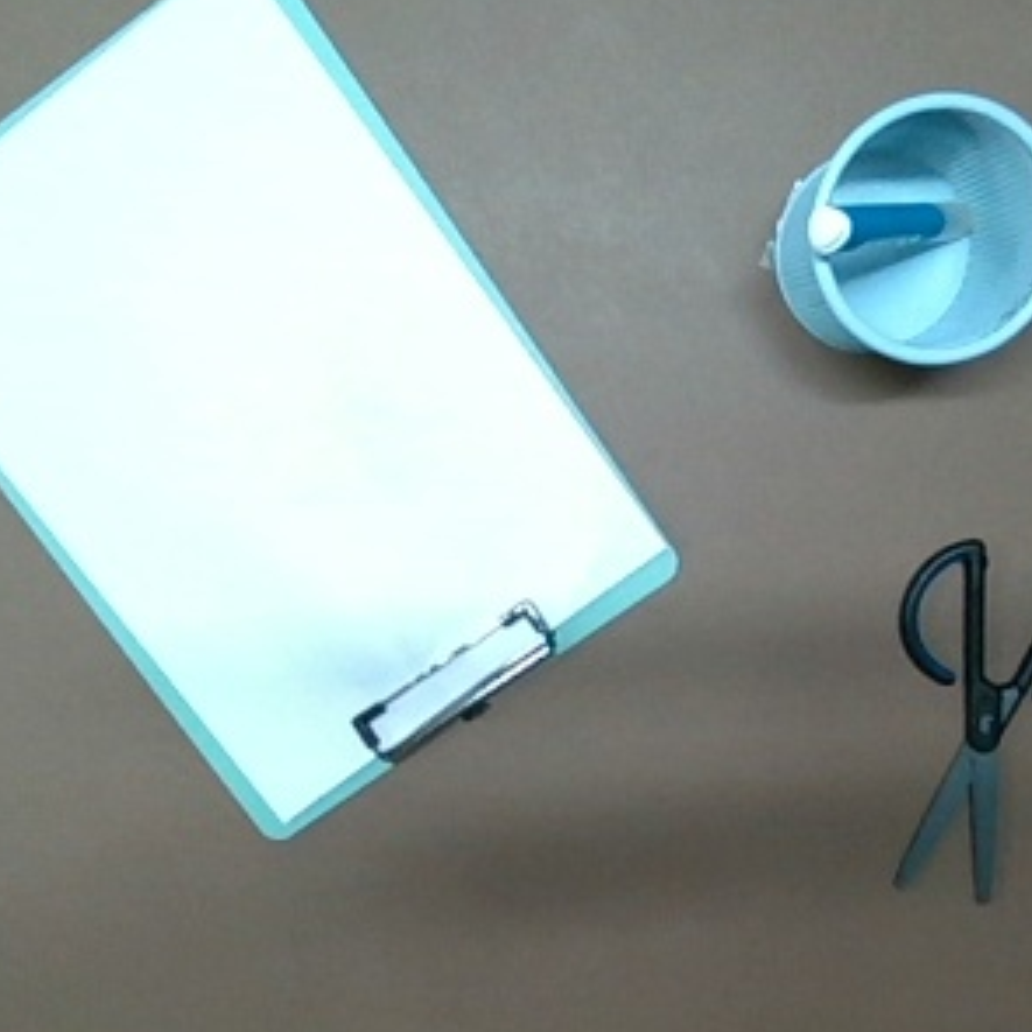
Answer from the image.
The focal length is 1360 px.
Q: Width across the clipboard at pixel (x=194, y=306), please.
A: The clipboard at pixel (x=194, y=306) measures 22.4 centimeters across.
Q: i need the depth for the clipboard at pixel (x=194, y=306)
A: The camera is separated from the clipboard at pixel (x=194, y=306) by 56.4 centimeters.
